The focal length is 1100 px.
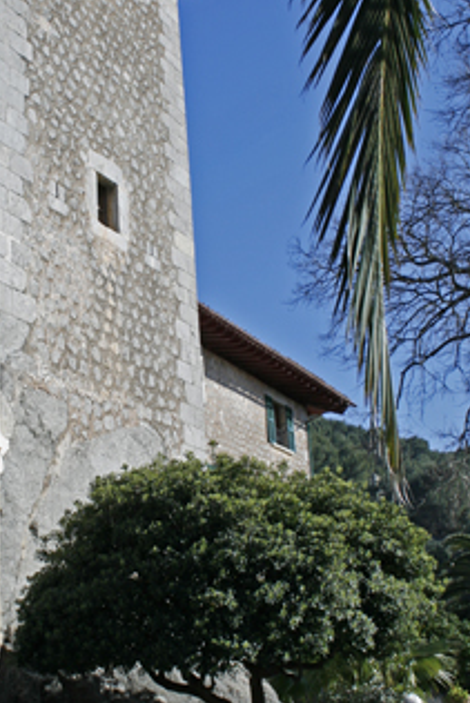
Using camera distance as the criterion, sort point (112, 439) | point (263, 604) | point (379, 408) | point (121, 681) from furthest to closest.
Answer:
point (112, 439) > point (121, 681) > point (263, 604) > point (379, 408)

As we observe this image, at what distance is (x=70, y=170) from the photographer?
1513 centimetres

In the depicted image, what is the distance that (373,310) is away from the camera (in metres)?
2.81

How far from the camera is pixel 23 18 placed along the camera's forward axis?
14.8 m

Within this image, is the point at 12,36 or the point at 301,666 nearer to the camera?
the point at 301,666

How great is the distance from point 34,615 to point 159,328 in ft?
21.7

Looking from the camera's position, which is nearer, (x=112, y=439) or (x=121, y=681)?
(x=121, y=681)

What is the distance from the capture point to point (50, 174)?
14.6 meters

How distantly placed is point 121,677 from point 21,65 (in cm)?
793

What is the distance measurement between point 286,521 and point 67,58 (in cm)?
809

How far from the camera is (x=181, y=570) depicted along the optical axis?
1028 centimetres

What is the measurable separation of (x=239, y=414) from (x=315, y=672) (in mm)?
7084

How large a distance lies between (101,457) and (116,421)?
748 mm

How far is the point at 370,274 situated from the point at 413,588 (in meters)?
9.57

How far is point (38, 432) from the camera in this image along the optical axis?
1330 cm

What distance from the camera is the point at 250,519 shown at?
10577mm

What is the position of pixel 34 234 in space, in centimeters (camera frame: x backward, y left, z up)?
(-1398, 257, 150)

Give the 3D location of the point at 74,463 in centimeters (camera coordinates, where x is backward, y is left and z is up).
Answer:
(-1394, 205, -144)

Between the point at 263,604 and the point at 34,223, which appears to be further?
the point at 34,223

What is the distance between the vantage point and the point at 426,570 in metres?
12.2

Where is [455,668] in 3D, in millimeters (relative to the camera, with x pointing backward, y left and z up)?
(-18899, -3676, -5324)

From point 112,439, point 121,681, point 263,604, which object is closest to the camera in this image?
point 263,604

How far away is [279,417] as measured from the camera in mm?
24113
